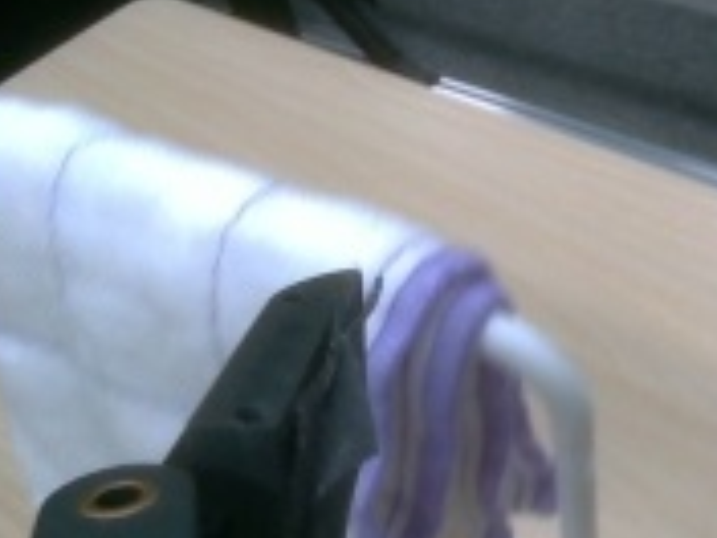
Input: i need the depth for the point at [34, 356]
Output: 21.0 centimeters
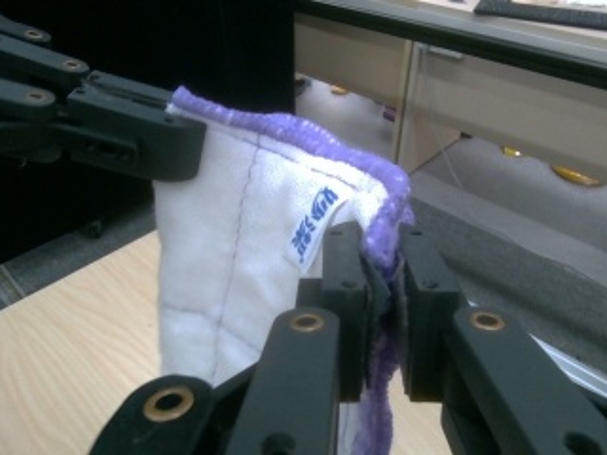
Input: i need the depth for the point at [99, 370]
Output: 46.5 centimeters
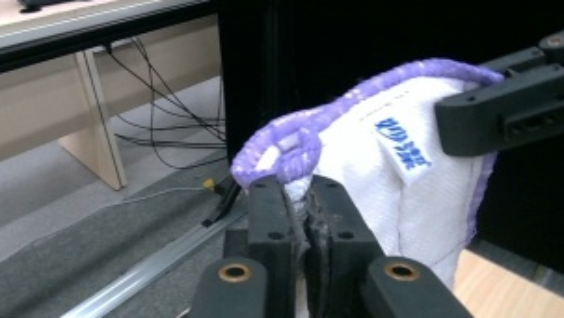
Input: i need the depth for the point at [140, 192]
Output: 164.9 centimeters
